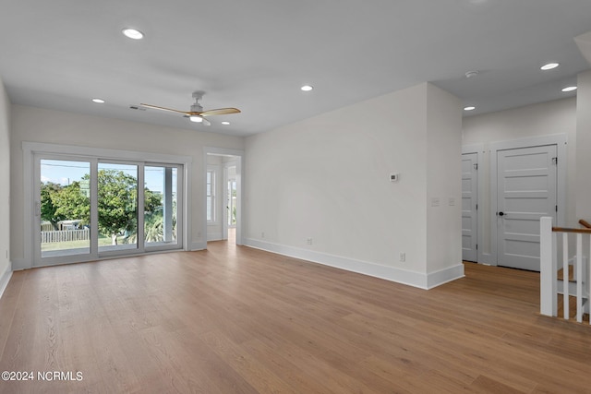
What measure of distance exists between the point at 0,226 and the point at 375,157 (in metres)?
5.33

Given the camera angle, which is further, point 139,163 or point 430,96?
point 139,163

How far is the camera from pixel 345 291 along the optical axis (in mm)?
3898

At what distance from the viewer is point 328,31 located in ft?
9.12

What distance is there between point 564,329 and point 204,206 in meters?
6.41

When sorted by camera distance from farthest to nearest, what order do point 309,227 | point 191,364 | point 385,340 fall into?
point 309,227 → point 385,340 → point 191,364

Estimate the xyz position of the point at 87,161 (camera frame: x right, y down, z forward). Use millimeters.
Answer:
(-4034, -698, 5688)

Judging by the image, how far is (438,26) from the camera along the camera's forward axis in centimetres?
268

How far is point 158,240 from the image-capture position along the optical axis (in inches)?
261

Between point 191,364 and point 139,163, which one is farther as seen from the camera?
point 139,163

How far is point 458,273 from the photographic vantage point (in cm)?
454

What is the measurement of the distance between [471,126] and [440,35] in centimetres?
353

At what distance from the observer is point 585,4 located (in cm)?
237

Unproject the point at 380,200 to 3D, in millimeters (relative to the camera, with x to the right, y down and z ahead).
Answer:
(1333, 58, 4582)

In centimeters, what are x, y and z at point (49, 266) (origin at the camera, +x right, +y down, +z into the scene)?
(-441, 124, 526)

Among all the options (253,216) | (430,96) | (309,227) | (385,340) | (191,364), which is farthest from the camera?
(253,216)

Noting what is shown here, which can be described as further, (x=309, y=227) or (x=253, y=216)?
(x=253, y=216)

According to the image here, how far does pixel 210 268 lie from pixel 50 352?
284 cm

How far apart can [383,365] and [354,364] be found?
21cm

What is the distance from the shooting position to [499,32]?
2781 mm

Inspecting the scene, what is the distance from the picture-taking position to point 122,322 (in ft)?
9.46

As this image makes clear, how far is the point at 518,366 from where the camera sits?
2.14 metres

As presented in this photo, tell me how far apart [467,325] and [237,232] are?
584cm
